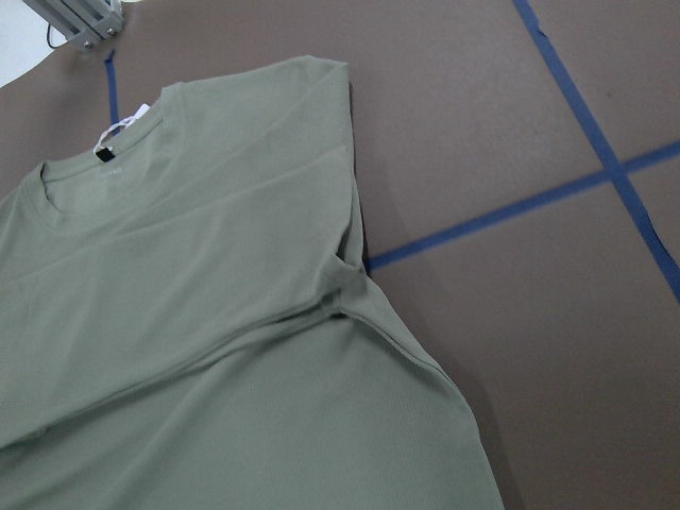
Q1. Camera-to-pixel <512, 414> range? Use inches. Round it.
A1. 12

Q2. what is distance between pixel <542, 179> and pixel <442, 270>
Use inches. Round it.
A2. 4

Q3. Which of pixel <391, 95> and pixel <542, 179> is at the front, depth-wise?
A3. pixel <542, 179>

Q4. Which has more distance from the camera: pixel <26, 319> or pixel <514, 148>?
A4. pixel <26, 319>

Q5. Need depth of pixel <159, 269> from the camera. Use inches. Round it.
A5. 17

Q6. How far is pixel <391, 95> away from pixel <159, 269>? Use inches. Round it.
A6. 10

